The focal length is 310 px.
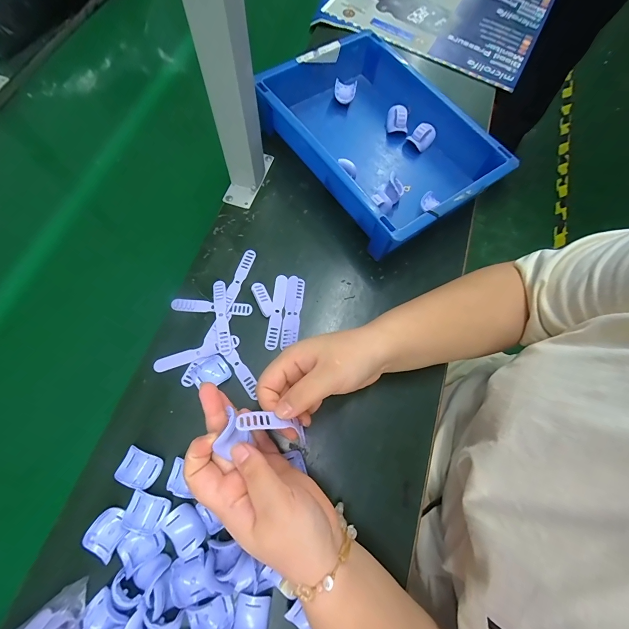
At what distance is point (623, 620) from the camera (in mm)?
160

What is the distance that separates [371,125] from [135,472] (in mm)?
541

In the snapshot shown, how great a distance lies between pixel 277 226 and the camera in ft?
1.385

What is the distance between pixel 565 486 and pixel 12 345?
3.275ft

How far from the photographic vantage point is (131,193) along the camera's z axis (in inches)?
31.48

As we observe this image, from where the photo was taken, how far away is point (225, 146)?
0.382 meters

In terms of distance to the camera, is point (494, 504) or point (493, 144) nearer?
point (494, 504)

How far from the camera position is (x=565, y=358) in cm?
24.2

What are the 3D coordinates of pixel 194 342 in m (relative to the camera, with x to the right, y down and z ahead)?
(-0.139, 0.032, 0.365)

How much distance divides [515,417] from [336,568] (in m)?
0.173

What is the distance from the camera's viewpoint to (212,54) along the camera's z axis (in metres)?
0.285

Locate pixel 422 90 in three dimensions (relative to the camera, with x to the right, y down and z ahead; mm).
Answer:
(156, -322, 453)

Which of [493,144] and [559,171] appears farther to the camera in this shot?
[559,171]

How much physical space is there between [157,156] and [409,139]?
2.177ft

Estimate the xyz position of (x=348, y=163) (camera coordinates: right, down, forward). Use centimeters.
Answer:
(4.4, -19.7, 41.0)

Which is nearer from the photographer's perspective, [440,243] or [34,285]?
[440,243]

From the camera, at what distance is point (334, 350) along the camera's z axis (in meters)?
0.267

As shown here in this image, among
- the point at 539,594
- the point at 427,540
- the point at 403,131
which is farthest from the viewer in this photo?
the point at 403,131

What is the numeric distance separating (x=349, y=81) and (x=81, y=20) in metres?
0.537

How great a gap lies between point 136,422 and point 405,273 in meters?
0.357

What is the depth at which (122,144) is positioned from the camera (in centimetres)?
77.6

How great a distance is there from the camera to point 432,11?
621 millimetres

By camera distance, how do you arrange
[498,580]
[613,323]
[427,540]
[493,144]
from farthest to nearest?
[493,144]
[427,540]
[613,323]
[498,580]
